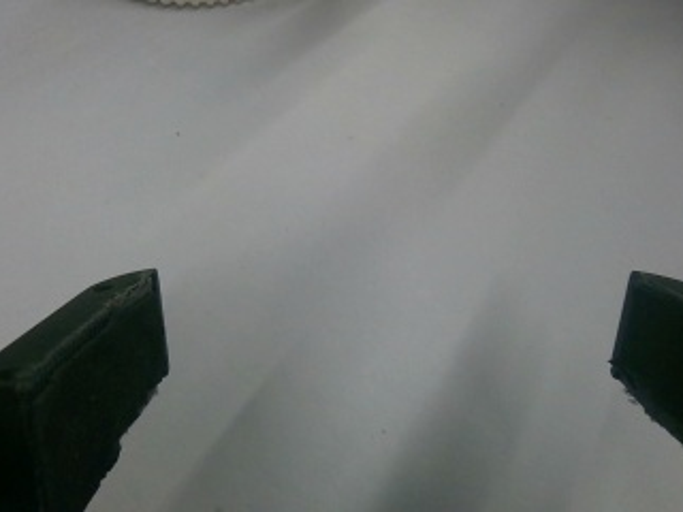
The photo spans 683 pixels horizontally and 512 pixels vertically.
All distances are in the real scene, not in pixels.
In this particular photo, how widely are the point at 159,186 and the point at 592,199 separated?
0.533ft

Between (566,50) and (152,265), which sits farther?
(566,50)

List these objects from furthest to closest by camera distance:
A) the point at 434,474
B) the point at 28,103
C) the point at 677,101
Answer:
the point at 677,101 → the point at 28,103 → the point at 434,474

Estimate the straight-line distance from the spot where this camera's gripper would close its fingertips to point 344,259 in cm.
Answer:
4.2

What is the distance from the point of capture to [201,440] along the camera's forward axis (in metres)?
0.119

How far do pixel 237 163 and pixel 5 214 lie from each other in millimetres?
78

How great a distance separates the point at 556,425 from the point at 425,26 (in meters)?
0.200

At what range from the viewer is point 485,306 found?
147 mm

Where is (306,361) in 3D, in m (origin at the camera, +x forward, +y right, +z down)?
(0.133, -0.010, 0.030)

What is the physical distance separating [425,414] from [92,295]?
89 millimetres

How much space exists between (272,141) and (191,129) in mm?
32

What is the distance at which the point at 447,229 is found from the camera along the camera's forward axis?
0.164 m

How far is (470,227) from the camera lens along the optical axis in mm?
165

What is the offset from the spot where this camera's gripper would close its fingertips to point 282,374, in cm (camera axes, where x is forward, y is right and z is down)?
(1.7, -2.8, 2.6)

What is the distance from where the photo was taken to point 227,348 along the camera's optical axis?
13.4cm

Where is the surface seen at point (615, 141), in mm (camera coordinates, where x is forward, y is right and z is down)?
(198, 119, -49)

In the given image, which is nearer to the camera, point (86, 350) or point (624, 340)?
point (86, 350)

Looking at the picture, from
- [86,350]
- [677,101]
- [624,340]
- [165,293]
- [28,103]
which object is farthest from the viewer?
[677,101]

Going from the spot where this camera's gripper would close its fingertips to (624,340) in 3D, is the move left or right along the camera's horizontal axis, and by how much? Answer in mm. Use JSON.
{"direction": "right", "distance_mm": 43}

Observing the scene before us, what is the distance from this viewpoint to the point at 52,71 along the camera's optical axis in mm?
196

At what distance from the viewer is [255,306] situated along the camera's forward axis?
14.2cm

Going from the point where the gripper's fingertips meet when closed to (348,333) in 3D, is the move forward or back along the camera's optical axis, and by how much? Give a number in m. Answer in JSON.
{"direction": "forward", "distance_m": 0.025}

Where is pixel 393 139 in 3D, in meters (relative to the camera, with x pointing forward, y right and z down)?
(0.187, 0.021, -0.047)

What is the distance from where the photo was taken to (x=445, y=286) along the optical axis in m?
0.150

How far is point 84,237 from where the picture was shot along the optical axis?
0.151m

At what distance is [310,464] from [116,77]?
0.572 feet

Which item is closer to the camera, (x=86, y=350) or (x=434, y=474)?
(x=86, y=350)
